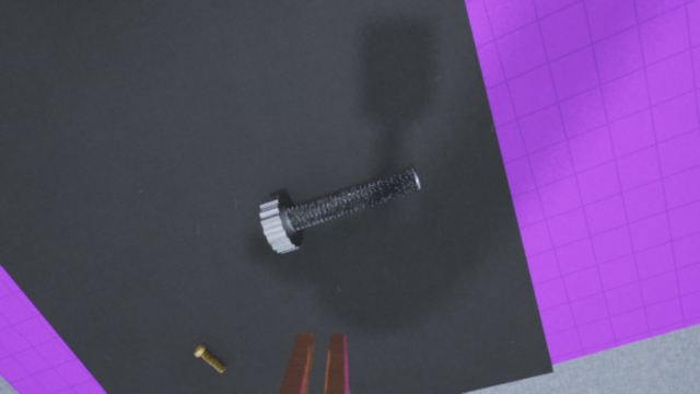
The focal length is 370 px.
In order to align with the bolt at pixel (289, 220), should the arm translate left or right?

left

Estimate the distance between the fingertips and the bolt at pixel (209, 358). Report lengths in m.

0.228

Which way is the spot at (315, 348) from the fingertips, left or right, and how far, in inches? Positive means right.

-0.9

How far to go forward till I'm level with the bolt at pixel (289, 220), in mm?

112

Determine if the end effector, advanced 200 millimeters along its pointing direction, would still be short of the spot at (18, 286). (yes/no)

No

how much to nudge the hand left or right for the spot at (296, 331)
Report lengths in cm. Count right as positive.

-3.7

